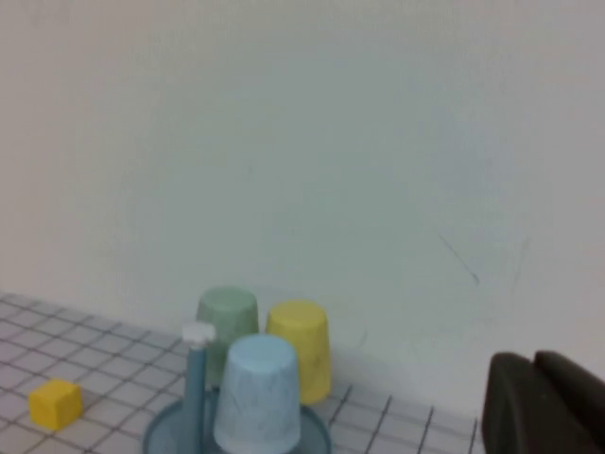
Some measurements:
Q: What's the spatial distance between the surface at (96, 50) and the surface at (31, 235) (centimetres)? Just the number.
A: 27.8
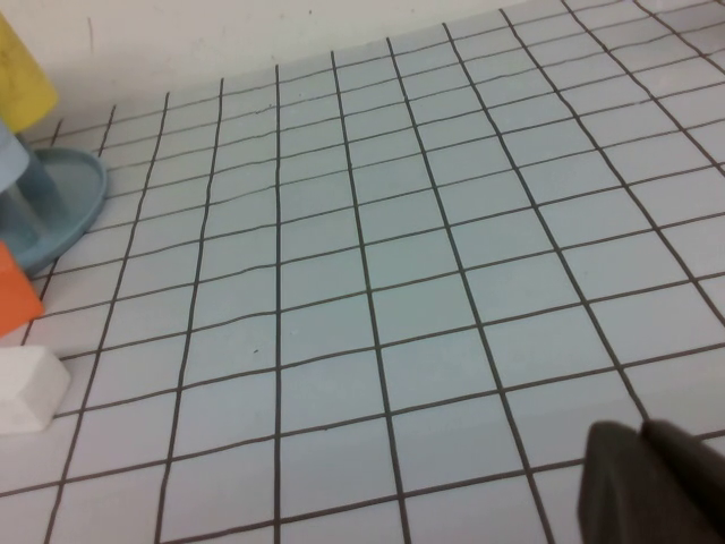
Q: What's the spatial distance between the surface at (169, 337) and the surface at (510, 50) (centimetres)? Just the number.
A: 31.1
